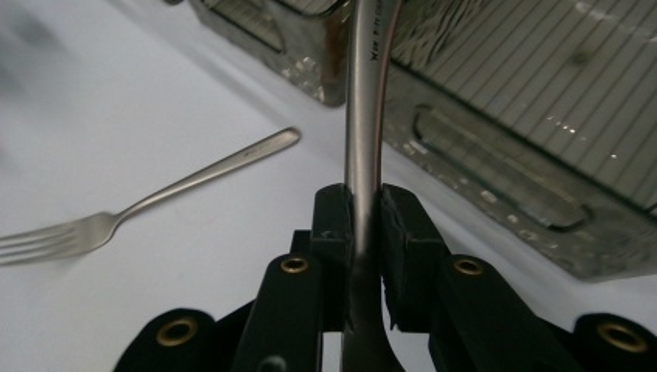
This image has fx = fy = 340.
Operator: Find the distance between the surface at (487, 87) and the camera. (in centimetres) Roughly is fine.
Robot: ~22 centimetres.
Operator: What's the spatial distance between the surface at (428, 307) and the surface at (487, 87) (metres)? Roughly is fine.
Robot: ~0.19 metres.
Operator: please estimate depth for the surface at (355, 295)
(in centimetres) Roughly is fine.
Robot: ~9 centimetres.
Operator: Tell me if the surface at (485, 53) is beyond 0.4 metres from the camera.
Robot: No.
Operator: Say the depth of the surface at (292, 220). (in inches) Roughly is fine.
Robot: ~8 inches.
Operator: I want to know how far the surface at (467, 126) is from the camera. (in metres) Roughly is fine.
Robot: ~0.15 metres.
